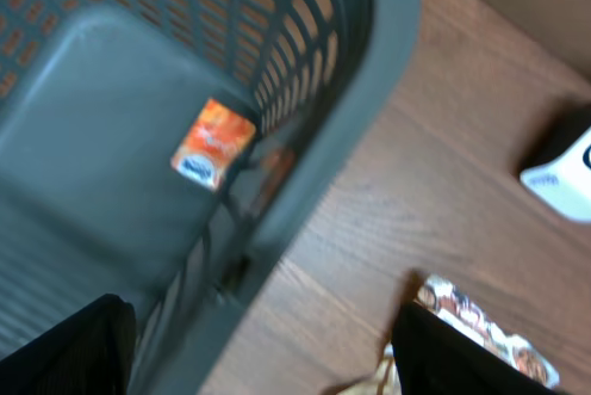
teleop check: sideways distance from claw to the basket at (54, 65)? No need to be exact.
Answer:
It comes to 21 centimetres to the left.
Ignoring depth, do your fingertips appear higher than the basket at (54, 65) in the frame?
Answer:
No.
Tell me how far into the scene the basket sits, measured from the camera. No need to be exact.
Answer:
Looks like 39 centimetres.
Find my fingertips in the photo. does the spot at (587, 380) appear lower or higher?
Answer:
In the photo, the spot at (587, 380) appears lower than the fingertips.
